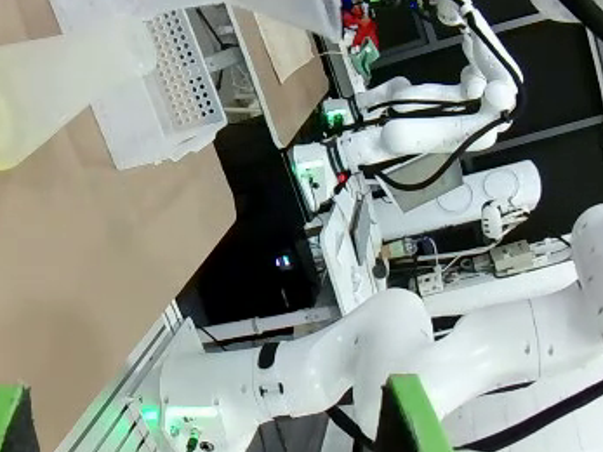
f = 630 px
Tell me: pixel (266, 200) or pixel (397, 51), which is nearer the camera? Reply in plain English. Comparing how far pixel (266, 200) and pixel (397, 51) are from the camera, the nearer is pixel (266, 200).
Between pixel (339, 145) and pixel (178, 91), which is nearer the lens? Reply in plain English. Of pixel (339, 145) and pixel (178, 91), the one nearer the lens is pixel (178, 91).
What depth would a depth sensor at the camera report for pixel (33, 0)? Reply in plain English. Pixel (33, 0) appears at a camera distance of 0.59 meters.
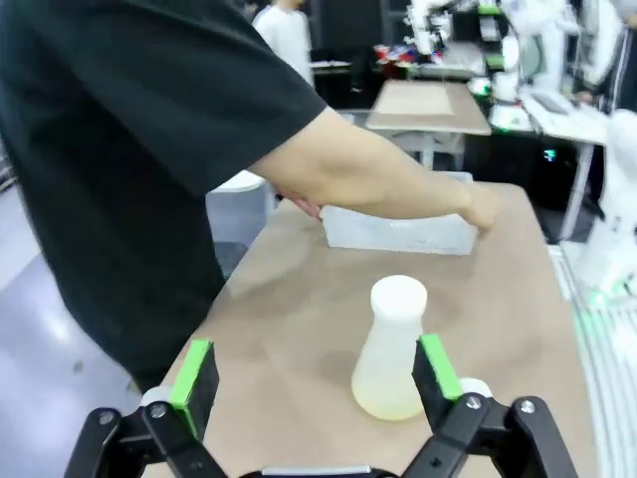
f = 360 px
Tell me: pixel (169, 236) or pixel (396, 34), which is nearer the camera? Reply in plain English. Comparing how far pixel (169, 236) and pixel (396, 34) are from the camera, the nearer is pixel (169, 236).
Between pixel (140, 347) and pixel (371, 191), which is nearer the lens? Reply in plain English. Of pixel (140, 347) and pixel (371, 191), the one nearer the lens is pixel (371, 191).
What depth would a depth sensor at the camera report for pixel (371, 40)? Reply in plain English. Pixel (371, 40) appears at a camera distance of 4.08 meters.
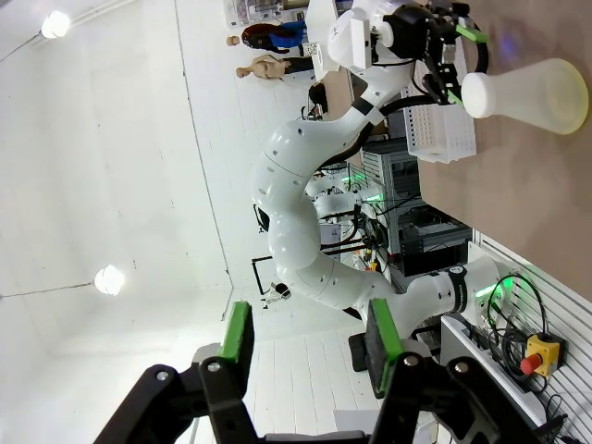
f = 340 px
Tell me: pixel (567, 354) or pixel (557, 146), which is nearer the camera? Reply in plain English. Comparing how far pixel (567, 354) and pixel (557, 146) are from the camera, the nearer is pixel (557, 146).
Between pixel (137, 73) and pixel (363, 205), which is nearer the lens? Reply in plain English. Of pixel (137, 73) and pixel (363, 205), the one nearer the lens is pixel (363, 205).
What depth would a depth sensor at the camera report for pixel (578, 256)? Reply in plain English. Pixel (578, 256) appears at a camera distance of 0.36 meters.
